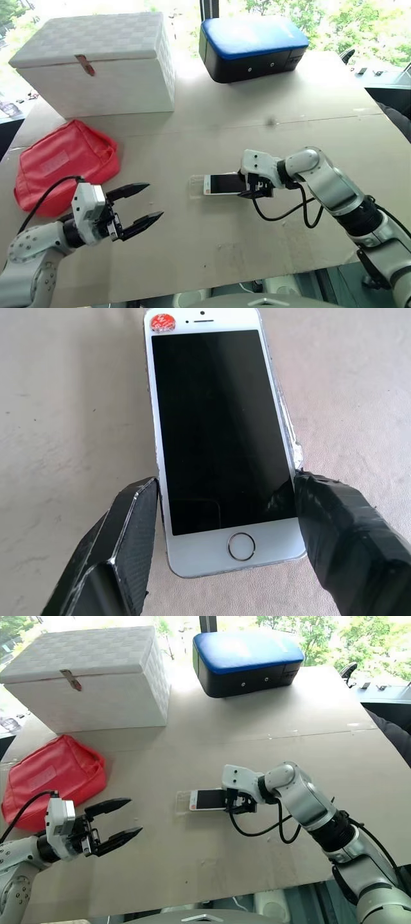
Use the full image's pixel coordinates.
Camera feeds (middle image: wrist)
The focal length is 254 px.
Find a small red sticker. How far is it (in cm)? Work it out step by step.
Position in the image: (162, 321)
Endpoints: (150, 322), (175, 322)
Apparent span = 175 - 150 = 25 px
Physical span ≈ 1.1 cm
Distance = focal length × physical span / apparent span = 254 × 1.1 / 25 = 11.2 cm
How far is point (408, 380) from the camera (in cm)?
13.4
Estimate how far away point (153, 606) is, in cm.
9.7
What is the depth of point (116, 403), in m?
0.123
